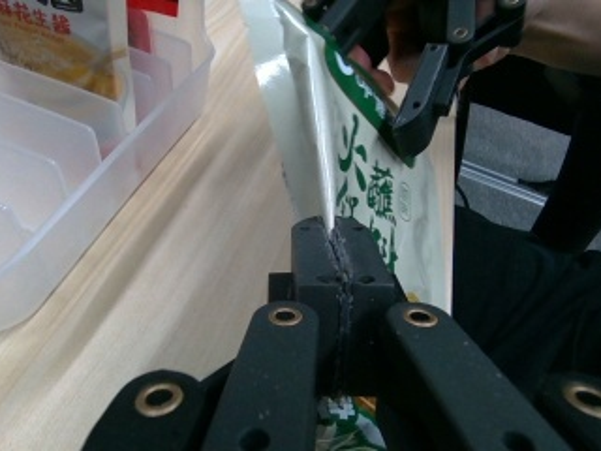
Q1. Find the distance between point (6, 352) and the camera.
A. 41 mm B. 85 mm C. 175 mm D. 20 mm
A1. C

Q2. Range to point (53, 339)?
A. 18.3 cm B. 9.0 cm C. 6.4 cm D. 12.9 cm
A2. A

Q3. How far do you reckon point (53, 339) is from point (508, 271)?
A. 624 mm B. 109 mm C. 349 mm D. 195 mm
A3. C

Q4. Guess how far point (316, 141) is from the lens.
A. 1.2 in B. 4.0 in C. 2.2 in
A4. B

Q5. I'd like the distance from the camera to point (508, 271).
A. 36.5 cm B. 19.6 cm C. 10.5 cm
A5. A

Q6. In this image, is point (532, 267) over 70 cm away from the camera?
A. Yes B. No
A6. B

